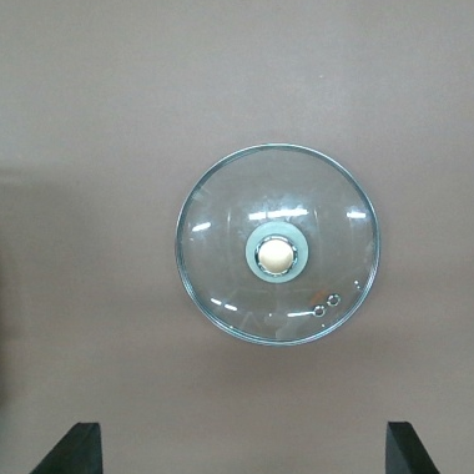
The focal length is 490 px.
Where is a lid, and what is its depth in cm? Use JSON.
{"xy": [278, 242], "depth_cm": 52.1}
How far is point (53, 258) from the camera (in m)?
0.583
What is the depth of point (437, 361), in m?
0.583
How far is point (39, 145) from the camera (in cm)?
56.4
